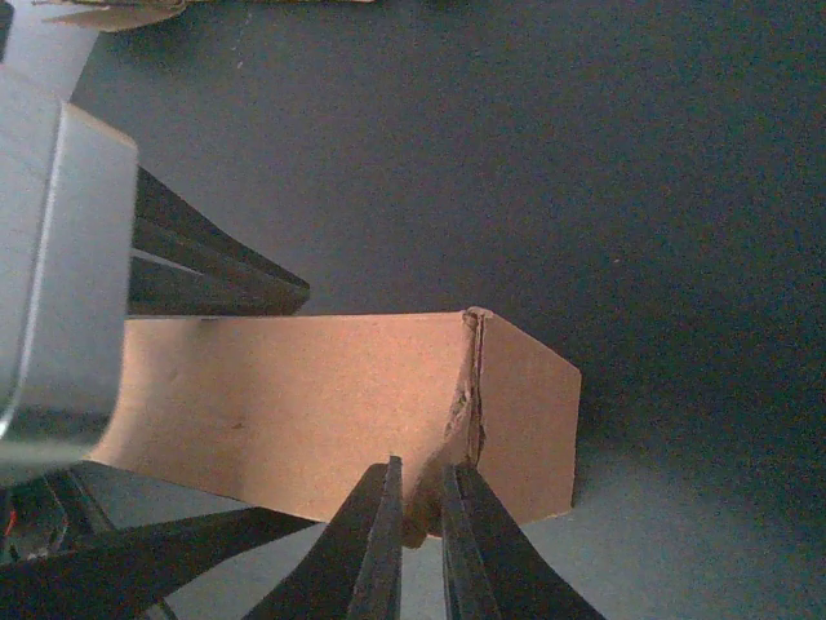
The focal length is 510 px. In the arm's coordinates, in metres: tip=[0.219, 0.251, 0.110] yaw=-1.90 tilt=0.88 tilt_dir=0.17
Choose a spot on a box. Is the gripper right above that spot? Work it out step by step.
Box: at (262, 412)
Spot straight below the gripper: (435, 486)
Gap right in the picture ≈ -0.049 m
Gap up in the picture ≈ 0.016 m
Picture right, in the arm's axes = (cos(yaw), sin(yaw)) = (cos(-1.90), sin(-1.90)) = (-0.323, -0.946)
Picture up, in the arm's axes = (-sin(yaw), cos(yaw)) = (0.946, -0.323)
Move = gap right × picture right + gap up × picture up = -0.049 × (-0.323, -0.946) + 0.016 × (0.946, -0.323) = (0.031, 0.041) m
Goal = tip + move = (0.219, 0.251) + (0.031, 0.041) = (0.250, 0.292) m
Length of the move = √(0.031² + 0.041²) = 0.051 m
Lined up (within 0.02 m)? 0.051 ≥ 0.02, so no
